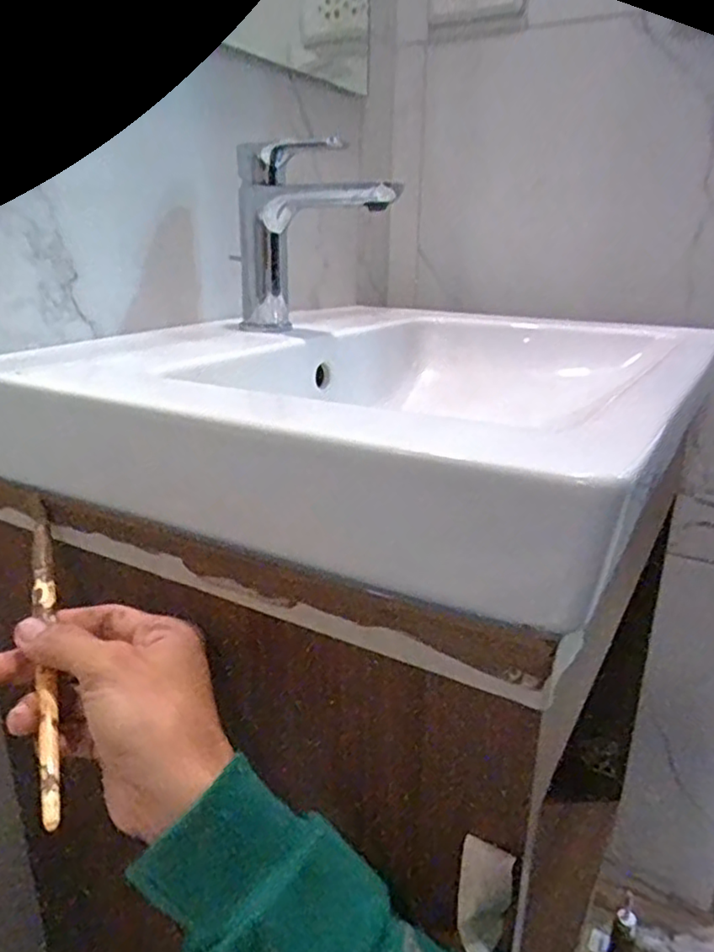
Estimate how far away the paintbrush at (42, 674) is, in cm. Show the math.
Edges: (40, 500), (49, 833)
Real span parallel to the image plane ≈ 17.6 cm
Apparent span = √((49 - 40)² + (833 - 500)²) = 333 px
Focal length ≈ 670 px
Depth = focal length · real span / apparent span = 670 · 17.6 / 333 = 35.4 cm
